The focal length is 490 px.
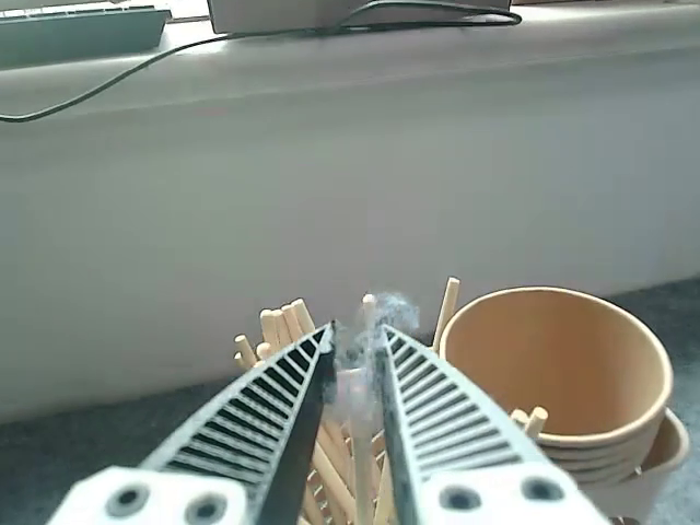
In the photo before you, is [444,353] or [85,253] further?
[85,253]

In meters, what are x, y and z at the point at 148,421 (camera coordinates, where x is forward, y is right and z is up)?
(0.402, -0.163, -0.130)

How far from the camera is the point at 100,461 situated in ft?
1.22

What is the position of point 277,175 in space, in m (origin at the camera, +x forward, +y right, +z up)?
(0.357, -0.052, 0.062)

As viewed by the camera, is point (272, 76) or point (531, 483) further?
point (272, 76)

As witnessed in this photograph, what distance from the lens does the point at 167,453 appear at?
0.284ft

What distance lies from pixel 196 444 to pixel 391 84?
29.9 centimetres

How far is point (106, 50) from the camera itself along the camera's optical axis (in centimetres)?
28.9

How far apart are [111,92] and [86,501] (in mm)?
270

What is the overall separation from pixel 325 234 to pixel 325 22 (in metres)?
0.15

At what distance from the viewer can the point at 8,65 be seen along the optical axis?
0.28 m

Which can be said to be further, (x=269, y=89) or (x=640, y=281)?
(x=640, y=281)

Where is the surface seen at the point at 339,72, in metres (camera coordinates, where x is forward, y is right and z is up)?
(0.312, -0.006, 0.119)

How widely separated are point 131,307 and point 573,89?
373 mm

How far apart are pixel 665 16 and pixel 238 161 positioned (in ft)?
0.99

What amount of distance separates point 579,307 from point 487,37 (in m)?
0.20

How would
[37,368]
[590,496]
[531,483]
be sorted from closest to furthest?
[531,483]
[590,496]
[37,368]

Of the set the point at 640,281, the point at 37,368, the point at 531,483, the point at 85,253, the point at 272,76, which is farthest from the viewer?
the point at 640,281

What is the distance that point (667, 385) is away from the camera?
0.501 feet

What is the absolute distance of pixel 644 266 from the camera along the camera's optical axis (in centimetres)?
49.1

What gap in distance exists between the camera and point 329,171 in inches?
14.38

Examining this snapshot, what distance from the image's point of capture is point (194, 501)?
2.88 inches

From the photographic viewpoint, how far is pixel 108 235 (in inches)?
13.78
